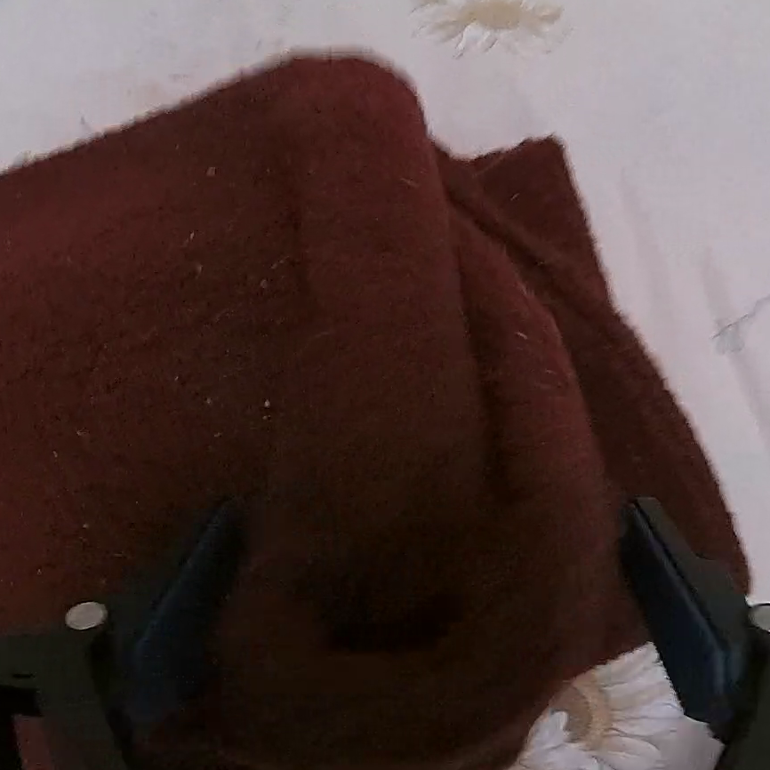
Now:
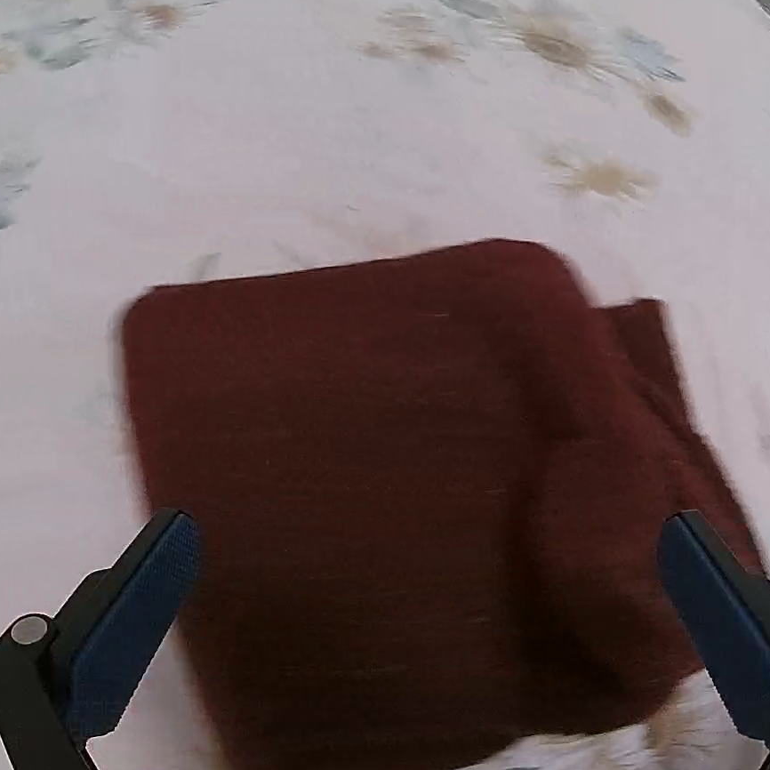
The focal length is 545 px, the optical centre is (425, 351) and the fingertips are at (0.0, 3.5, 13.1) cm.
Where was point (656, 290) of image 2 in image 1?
[557, 129]
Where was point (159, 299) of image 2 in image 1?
out of view
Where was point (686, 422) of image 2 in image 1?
[605, 298]
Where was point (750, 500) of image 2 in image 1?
[703, 405]
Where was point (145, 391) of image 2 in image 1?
out of view
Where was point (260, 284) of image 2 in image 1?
[36, 167]
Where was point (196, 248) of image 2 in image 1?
[17, 151]
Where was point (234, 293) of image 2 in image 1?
[11, 184]
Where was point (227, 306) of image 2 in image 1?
[1, 199]
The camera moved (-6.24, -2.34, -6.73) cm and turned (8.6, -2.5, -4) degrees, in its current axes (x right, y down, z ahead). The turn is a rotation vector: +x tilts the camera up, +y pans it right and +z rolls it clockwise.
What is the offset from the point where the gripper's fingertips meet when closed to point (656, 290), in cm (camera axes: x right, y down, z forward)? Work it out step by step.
In image 1: (557, 129)
Lens distortion: too large to triangulate
Depth by eye ≈ 32.0 cm
Right of the camera ≈ 14.6 cm
Down from the camera ≈ -3.9 cm
Offset = (right, down, depth) - fingertips = (14.6, -3.9, 32.0) - (0.0, 3.5, 13.1) = (14.6, -7.4, 18.9) cm
Between the fingers? no
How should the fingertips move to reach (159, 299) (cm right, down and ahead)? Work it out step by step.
In image 1: out of view, so can't triangulate
Depth by eye ≈ 24.2 cm
Right of the camera ≈ -13.0 cm
Down from the camera ≈ -2.5 cm
Offset = (right, down, depth) - fingertips = (-13.0, -2.5, 24.2) - (0.0, 3.5, 13.1) = (-13.0, -6.0, 11.1) cm
Between the fingers? no
